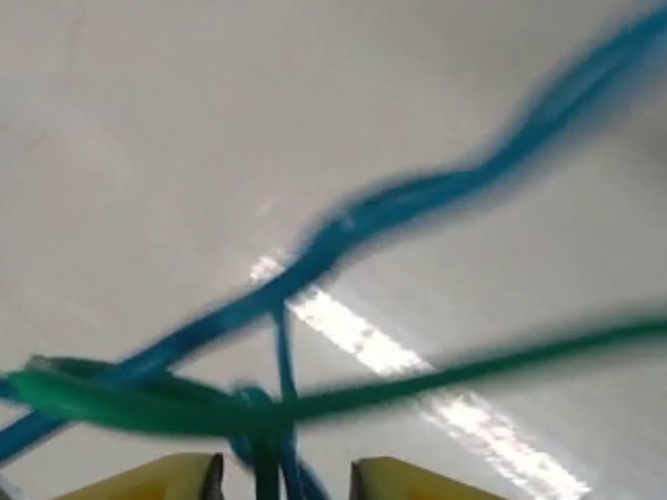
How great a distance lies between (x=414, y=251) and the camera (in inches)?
7.35

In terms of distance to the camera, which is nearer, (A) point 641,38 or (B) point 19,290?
(A) point 641,38

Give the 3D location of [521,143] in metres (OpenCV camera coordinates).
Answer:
(0.039, -0.022, 0.171)

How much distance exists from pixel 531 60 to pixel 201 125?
8.7 cm

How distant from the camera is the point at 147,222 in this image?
0.223 meters

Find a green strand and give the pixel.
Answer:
(612, 327)

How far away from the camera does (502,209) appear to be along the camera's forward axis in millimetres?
176

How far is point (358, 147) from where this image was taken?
0.190 meters

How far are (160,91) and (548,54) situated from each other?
0.103 meters

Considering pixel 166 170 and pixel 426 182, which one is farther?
pixel 166 170

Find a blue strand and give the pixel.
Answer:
(548, 102)

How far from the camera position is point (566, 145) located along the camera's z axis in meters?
0.168

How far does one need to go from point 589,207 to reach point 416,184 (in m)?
0.037

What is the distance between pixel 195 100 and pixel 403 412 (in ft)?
0.312

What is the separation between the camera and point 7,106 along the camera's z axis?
0.245 metres

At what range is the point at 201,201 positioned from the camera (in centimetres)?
21.4

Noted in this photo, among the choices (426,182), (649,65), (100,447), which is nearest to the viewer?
(649,65)

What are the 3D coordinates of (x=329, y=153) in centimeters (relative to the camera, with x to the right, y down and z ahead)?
(-0.1, -2.3, 19.4)

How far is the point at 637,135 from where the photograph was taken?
16.2 centimetres
